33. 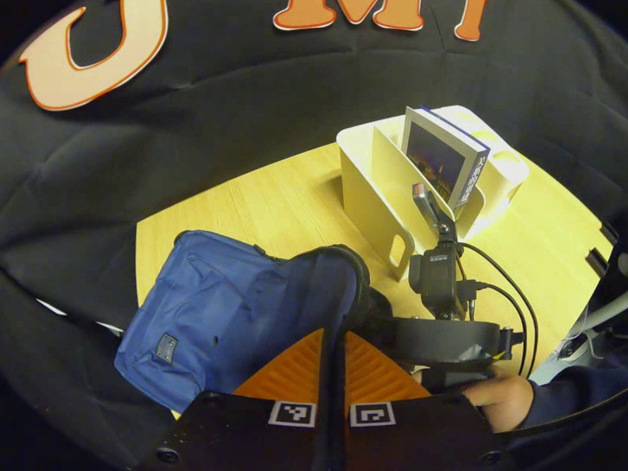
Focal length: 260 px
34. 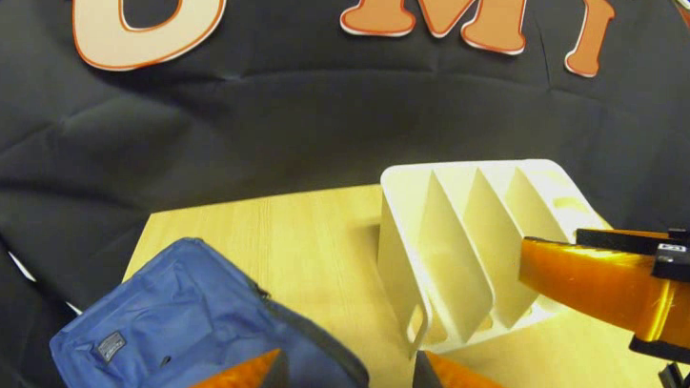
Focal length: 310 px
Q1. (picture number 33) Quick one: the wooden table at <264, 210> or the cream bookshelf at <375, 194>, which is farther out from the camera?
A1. The wooden table.

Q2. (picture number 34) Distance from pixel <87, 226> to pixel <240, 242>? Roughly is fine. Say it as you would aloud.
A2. Four hundred ten millimetres.

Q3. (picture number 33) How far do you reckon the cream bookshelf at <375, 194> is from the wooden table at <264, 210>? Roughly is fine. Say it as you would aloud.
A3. Two hundred seventy-nine millimetres.

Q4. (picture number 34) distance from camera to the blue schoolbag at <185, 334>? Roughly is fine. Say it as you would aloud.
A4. Two hundred ninety-four millimetres.

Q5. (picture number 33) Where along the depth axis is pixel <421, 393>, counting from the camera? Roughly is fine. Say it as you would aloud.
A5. Seventy-four millimetres.

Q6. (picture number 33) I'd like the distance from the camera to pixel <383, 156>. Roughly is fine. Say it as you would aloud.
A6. Four hundred twenty-eight millimetres.

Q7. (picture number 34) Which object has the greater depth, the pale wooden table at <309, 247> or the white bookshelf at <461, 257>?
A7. The pale wooden table.

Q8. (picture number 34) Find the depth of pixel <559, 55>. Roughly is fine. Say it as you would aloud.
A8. Four hundred eighty-nine millimetres.

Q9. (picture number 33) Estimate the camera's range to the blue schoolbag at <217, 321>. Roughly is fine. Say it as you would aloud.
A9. Three hundred ten millimetres.

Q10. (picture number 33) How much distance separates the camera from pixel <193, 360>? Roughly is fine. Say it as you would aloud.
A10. Two hundred seventy-two millimetres.

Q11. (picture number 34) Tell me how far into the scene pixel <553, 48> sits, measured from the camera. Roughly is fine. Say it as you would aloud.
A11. Four hundred seventy-three millimetres.

